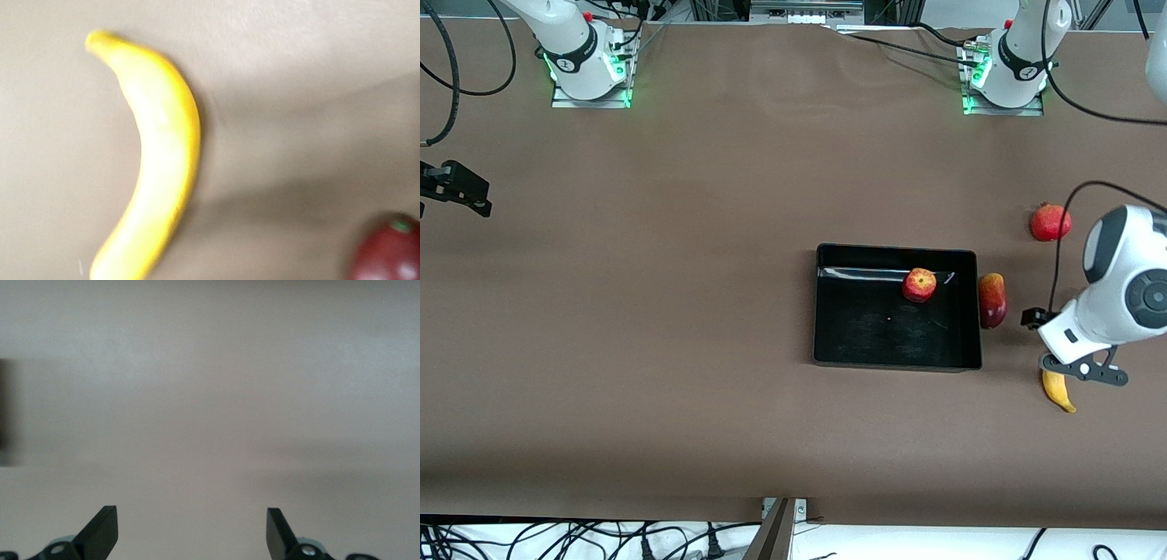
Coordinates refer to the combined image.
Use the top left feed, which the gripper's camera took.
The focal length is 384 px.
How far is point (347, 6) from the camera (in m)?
0.236
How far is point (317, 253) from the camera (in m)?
0.280
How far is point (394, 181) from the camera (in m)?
0.261
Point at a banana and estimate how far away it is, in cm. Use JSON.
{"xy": [160, 170], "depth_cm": 24.1}
